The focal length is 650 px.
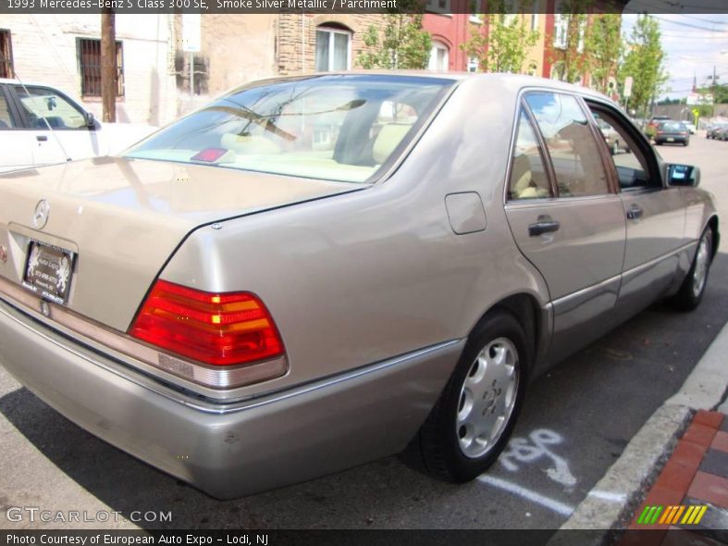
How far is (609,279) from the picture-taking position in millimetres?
3509

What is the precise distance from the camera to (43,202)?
2.32 m

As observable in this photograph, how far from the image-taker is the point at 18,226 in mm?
2419

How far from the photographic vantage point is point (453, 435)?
2.57 m

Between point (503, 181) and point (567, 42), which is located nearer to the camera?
point (503, 181)

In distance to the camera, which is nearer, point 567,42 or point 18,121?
point 18,121

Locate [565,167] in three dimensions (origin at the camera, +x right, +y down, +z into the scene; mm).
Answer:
(1010, -530, 3280)

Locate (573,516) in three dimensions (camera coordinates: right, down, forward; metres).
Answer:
(0.83, 0.96, 2.58)

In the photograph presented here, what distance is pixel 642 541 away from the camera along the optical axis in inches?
97.7

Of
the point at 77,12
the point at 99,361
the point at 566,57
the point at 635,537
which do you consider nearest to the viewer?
the point at 99,361

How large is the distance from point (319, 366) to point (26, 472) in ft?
5.19

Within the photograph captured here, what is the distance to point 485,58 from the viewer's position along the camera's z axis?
21583 millimetres

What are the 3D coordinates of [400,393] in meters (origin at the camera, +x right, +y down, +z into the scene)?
(0.12, 0.41, 2.24)

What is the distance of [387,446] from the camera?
232 cm

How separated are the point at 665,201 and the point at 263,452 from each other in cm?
337

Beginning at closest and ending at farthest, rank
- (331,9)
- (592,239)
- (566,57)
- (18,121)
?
(592,239)
(18,121)
(331,9)
(566,57)

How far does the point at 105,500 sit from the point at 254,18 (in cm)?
1556

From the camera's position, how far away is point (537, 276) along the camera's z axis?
2.86 meters

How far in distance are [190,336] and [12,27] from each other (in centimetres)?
1372

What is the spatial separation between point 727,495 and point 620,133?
2279 millimetres

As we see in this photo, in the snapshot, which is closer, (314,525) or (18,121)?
(314,525)

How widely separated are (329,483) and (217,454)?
1.09 meters

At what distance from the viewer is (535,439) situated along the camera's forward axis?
10.6 feet
